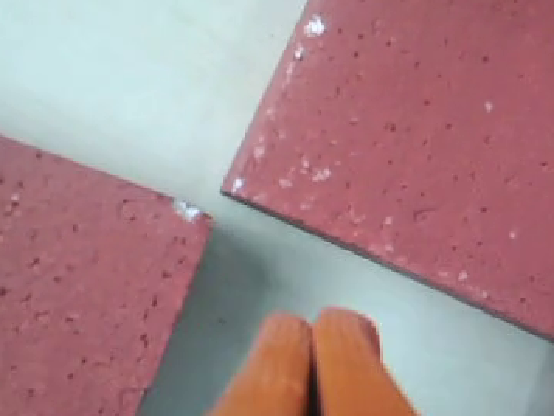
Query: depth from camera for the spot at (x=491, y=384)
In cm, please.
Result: 24.2 centimetres
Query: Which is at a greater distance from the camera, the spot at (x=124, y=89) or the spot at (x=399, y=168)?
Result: The spot at (x=124, y=89)
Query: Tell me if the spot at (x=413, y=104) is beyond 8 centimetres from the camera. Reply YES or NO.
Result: YES
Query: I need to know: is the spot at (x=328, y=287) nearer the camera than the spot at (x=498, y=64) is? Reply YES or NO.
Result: NO
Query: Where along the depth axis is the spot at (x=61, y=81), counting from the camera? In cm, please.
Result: 21.9 centimetres
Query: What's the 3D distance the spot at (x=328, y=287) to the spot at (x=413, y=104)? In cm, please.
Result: 7.1 centimetres
